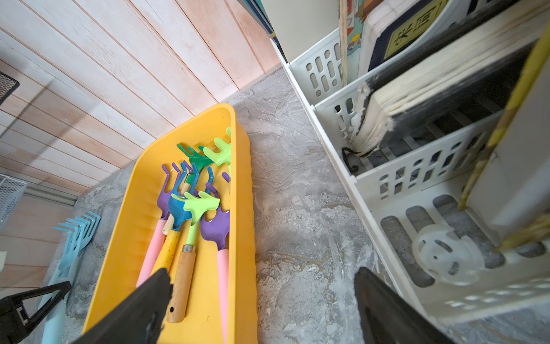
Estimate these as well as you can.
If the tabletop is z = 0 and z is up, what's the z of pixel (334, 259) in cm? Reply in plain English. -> Relative to the tabletop, the height of pixel (334, 259) is 0.0 cm.
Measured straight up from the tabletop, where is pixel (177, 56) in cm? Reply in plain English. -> Pixel (177, 56) is 11.1 cm above the tabletop.
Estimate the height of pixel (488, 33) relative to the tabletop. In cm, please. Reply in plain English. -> Relative to the tabletop, the height of pixel (488, 33) is 13.9 cm.
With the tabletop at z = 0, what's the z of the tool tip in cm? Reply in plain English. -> The tool tip's height over the tabletop is 13.6 cm.
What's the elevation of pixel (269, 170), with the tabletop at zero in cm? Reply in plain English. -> Measured up from the tabletop, pixel (269, 170) is at 0.0 cm.
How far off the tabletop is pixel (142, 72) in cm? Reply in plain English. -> Measured up from the tabletop, pixel (142, 72) is at 13.1 cm.
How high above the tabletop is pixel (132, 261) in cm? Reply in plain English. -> Pixel (132, 261) is 4.3 cm above the tabletop.
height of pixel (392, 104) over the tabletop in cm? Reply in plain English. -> Relative to the tabletop, the height of pixel (392, 104) is 13.5 cm.
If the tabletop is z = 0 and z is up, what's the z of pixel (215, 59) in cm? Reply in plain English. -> Measured up from the tabletop, pixel (215, 59) is at 6.4 cm.
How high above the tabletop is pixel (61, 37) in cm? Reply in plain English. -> Pixel (61, 37) is 25.0 cm above the tabletop.
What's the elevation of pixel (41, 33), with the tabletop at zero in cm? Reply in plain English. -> Pixel (41, 33) is 27.0 cm above the tabletop.
